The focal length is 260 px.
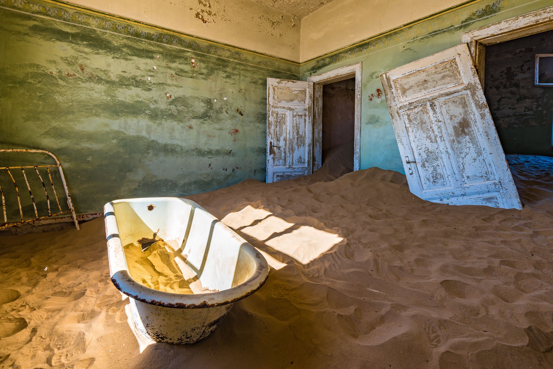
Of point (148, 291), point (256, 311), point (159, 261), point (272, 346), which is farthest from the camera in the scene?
point (159, 261)

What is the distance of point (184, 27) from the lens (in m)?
4.45

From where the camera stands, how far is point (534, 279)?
1748 mm

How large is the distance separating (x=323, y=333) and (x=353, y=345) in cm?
16

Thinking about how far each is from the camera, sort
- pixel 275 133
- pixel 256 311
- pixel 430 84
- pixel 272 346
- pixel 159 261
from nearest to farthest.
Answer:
pixel 272 346 < pixel 256 311 < pixel 159 261 < pixel 430 84 < pixel 275 133

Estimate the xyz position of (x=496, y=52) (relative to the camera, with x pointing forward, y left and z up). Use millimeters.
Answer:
(7234, -6111, 3653)

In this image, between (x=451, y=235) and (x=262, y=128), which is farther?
(x=262, y=128)

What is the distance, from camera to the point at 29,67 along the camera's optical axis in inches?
132

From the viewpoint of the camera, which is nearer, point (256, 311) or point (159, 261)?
point (256, 311)

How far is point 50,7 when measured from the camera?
136 inches

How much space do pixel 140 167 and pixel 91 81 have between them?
137 cm

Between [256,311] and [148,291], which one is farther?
[256,311]

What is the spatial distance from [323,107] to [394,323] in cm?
592

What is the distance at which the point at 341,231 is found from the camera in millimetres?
2750

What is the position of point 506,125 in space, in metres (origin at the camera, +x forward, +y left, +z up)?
(7.29, -6.43, 1.65)

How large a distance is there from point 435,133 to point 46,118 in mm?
5159

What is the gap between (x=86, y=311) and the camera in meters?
1.64

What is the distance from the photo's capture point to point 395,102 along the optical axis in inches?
148

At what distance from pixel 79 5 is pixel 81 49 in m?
0.59

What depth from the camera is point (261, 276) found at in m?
1.19

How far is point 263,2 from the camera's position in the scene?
17.0 ft

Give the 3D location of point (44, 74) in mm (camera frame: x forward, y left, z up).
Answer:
(3447, 3070, 1457)

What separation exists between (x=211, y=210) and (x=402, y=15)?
4.28 metres
